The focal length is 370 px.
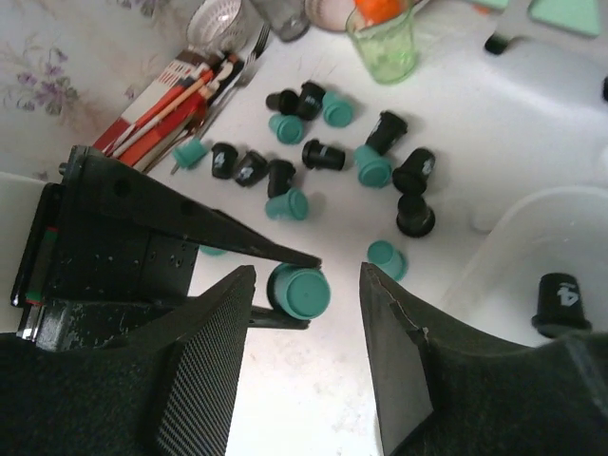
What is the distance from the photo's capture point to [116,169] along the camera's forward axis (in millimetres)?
153

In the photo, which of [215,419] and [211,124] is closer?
[215,419]

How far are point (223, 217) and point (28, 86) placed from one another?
596 millimetres

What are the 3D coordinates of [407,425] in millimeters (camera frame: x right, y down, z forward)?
(22, 42, 80)

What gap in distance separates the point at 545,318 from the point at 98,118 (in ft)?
2.409

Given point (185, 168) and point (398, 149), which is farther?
point (185, 168)

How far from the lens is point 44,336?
0.147 m

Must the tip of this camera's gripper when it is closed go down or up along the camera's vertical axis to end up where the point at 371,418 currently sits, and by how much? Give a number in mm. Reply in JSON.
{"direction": "down", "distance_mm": 140}

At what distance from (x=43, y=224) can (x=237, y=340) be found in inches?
4.05

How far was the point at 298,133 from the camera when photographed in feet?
1.544

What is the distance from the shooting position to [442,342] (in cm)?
7.2

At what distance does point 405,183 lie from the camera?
36.5 centimetres

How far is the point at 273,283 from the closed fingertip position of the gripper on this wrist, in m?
0.071

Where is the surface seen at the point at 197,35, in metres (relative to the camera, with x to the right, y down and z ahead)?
(-0.185, -0.328, 0.624)

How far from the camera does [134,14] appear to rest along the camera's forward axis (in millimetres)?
630

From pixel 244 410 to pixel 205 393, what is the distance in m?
0.307

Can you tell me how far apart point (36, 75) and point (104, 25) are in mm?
135

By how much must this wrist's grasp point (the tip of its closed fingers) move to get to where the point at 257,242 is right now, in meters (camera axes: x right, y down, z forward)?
(-0.020, -0.011, 0.050)

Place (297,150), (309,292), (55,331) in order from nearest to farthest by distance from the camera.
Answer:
1. (55,331)
2. (309,292)
3. (297,150)

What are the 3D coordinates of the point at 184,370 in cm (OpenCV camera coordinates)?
(-2.4, 2.7, 7.2)

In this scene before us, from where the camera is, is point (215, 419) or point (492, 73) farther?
point (492, 73)

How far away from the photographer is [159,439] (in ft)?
0.216

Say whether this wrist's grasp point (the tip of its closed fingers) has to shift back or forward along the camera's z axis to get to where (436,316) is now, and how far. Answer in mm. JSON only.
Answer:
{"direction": "back", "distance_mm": 58}

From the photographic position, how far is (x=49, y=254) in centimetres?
15.1

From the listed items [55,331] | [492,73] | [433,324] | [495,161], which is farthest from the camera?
[492,73]

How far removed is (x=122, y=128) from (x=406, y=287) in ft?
1.842

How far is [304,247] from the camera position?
40.9 cm
